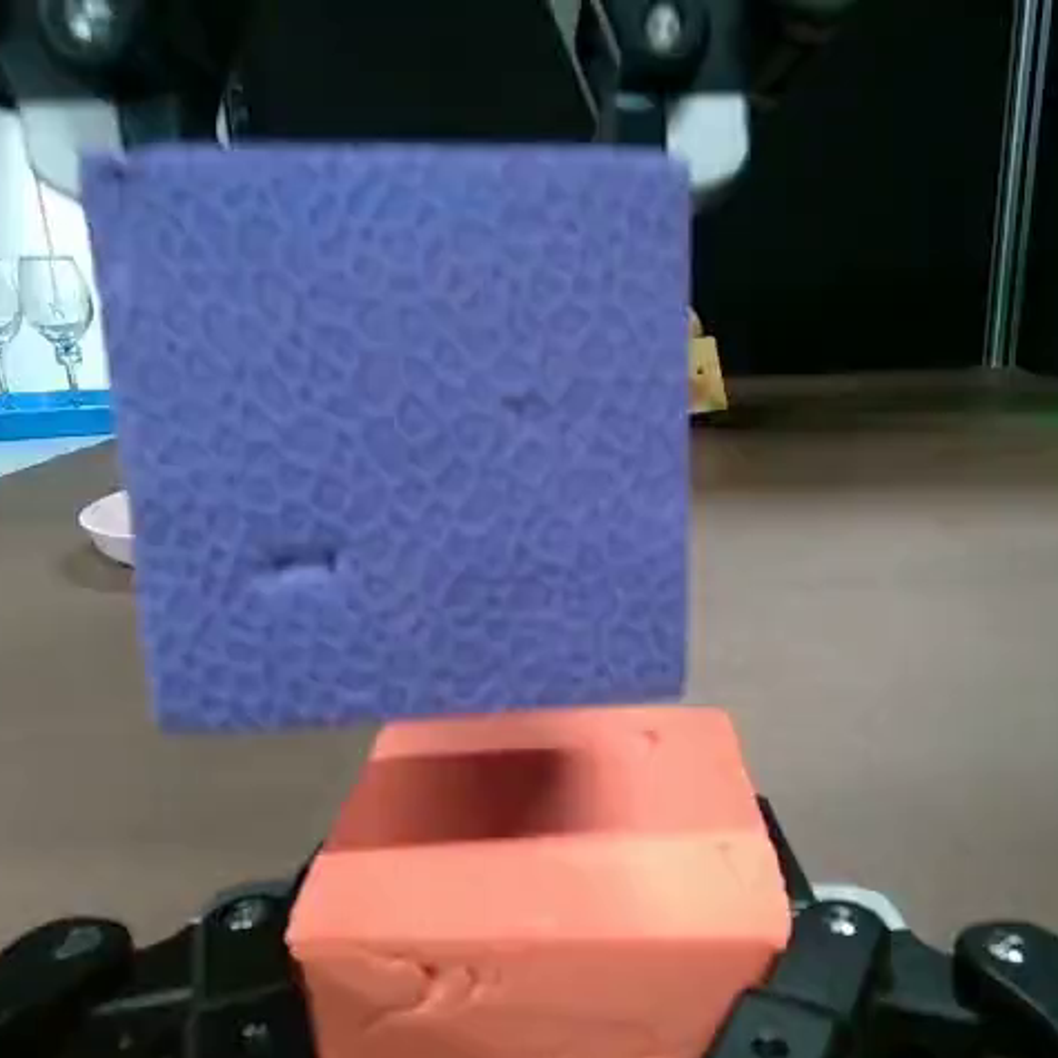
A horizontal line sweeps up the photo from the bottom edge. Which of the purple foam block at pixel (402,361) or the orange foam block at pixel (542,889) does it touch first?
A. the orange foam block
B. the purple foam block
A.
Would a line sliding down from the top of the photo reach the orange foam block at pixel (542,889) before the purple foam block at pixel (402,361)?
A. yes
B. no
B.
